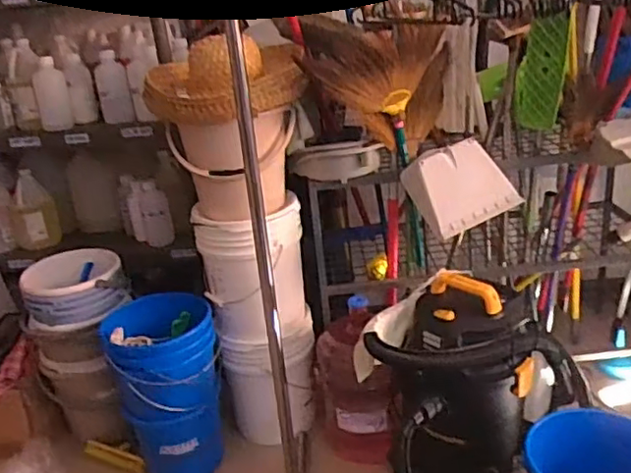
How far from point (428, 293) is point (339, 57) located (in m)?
0.644

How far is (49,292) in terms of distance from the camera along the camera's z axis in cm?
171.4

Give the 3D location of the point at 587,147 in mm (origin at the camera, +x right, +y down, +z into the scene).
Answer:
(745, -244, 1690)

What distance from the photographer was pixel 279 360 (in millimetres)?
1442

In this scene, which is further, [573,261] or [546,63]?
[573,261]

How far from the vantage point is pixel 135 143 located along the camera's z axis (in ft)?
6.827

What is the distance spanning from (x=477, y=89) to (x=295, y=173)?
21.87 inches

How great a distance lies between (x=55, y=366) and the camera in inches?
71.05

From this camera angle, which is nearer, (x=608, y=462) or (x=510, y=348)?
(x=608, y=462)

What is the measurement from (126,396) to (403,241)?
956 mm

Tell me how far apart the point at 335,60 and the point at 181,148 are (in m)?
0.475

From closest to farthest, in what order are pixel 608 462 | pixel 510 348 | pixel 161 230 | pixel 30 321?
pixel 608 462 < pixel 510 348 < pixel 30 321 < pixel 161 230

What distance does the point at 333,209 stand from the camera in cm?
222.8

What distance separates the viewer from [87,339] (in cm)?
181.7

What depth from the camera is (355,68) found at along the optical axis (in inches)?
62.14

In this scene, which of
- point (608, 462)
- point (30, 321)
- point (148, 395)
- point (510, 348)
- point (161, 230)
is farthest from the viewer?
point (161, 230)

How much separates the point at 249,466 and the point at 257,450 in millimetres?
61

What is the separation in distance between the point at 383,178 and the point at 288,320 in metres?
0.507

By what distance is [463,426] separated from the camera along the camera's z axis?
5.040ft

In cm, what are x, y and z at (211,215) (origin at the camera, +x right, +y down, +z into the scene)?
(-28.5, -5.8, 169.7)

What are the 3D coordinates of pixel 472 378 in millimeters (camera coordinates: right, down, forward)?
(383, 347, 1505)

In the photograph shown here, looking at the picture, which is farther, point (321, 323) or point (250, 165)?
point (321, 323)

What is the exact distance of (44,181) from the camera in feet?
6.998
